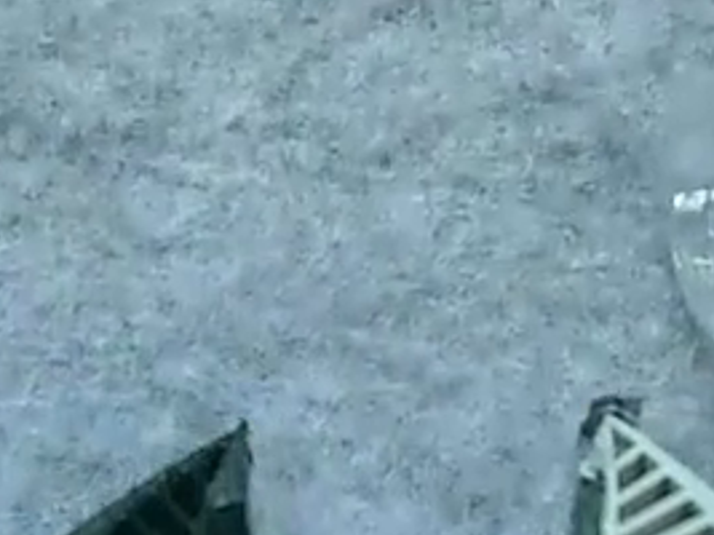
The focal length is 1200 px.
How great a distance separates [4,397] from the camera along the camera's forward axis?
188 millimetres

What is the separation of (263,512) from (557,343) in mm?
54

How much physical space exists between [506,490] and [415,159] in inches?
2.23

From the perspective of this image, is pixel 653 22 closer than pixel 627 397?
No

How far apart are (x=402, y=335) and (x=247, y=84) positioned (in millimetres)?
51

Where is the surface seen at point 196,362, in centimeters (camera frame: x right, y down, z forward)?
(-2.5, 1.5, 19.0)

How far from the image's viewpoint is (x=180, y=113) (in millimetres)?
204

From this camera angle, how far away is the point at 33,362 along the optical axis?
0.190 metres

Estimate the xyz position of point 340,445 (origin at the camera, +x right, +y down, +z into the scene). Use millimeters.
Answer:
(-2, 28, 187)

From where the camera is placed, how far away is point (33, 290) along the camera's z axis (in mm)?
194

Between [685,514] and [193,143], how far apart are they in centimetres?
11.4

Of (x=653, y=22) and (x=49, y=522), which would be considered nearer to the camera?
(x=49, y=522)

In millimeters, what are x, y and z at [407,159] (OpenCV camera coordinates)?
(8, -18, 203)

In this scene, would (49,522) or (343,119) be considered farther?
(343,119)

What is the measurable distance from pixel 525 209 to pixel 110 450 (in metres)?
0.077

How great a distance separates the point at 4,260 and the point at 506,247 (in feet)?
0.269

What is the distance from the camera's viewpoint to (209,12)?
0.211 meters

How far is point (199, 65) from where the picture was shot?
0.680 ft

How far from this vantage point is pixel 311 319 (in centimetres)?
19.3

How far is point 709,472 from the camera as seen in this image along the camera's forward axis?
0.614 feet

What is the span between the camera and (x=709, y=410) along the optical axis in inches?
7.49
